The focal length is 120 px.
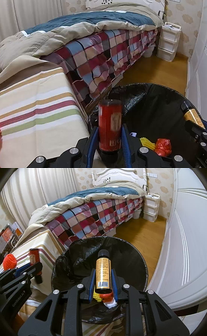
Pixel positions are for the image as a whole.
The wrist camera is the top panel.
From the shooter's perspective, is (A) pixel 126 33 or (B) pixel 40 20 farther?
(B) pixel 40 20

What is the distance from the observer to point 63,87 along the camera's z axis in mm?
206

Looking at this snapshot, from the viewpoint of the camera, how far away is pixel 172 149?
0.23 metres

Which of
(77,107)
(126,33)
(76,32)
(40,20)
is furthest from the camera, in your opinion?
(40,20)

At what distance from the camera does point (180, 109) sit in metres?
0.26

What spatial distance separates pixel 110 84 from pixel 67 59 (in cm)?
40.8

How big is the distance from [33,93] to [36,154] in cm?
12.6

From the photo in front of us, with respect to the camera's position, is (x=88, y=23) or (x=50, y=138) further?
(x=88, y=23)

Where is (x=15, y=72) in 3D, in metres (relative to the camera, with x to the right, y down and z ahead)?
(-0.238, -0.042, 0.244)

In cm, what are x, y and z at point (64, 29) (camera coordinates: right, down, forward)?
(-15.7, -22.2, 40.6)

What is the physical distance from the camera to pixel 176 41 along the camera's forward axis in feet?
4.38

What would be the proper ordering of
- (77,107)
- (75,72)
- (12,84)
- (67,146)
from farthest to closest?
(75,72), (12,84), (77,107), (67,146)

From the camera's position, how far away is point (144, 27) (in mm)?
900

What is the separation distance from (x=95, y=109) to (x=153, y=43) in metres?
1.52

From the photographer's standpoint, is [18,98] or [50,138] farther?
[18,98]

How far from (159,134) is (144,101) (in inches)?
4.23

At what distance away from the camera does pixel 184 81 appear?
3.836 ft

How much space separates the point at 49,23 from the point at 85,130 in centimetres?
120.4

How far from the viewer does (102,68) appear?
2.101 feet

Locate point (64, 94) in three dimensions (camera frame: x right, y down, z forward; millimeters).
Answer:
(-68, 17, 189)

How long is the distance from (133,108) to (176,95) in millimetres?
131

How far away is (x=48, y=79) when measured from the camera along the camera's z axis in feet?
0.75

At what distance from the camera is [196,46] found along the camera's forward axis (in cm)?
118.2
